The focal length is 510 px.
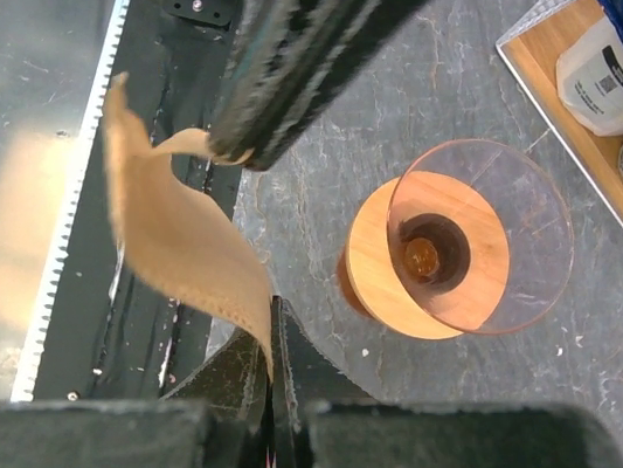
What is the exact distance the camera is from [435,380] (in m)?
0.496

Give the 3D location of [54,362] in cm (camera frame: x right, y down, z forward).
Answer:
(-23.1, 11.5, 43.3)

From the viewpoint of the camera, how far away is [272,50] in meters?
0.078

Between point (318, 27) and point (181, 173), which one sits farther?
point (181, 173)

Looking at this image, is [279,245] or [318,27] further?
[279,245]

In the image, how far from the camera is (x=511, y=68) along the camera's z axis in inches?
22.26

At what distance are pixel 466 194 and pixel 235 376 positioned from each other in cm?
32.0

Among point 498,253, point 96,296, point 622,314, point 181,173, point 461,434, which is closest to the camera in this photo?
point 461,434

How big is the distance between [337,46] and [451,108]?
0.503 metres

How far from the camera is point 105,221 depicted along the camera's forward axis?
18.20 inches

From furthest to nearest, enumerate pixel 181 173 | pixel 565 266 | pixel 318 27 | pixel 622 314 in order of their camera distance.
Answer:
pixel 622 314, pixel 181 173, pixel 565 266, pixel 318 27

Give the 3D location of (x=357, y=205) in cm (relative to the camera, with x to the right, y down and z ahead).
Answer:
(4.5, -2.8, 51.3)

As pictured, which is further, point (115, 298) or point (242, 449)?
point (115, 298)

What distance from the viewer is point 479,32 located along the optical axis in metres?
0.571

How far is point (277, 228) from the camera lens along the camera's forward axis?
49.5 centimetres

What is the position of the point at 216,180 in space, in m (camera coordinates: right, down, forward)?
(-0.095, -0.053, 0.497)

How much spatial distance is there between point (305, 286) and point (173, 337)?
134 mm

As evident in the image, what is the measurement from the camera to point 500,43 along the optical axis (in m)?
0.565

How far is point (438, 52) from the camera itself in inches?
22.00

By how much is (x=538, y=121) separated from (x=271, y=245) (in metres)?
0.322

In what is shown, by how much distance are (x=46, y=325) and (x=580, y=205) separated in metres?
0.552

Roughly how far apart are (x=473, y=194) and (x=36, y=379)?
0.399 meters

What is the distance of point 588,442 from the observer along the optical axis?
3.4cm
